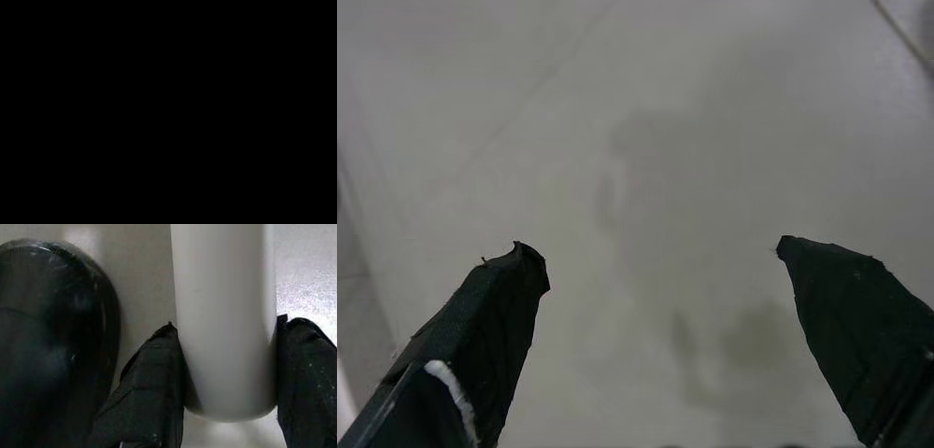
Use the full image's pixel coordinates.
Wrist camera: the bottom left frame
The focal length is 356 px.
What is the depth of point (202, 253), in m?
0.079
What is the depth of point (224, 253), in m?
0.078
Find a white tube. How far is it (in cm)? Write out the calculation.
Location: (220, 250)
Edge pixels: (173, 263), (273, 259)
Size in the image = √((273 − 173)² + (263 − 259)²) = 100 px
Actual size ≈ 2.3 cm
Depth = focal length × actual size ÷ size in the image = 356 × 2.3 ÷ 100 = 8.2 cm
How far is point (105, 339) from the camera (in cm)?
14.9
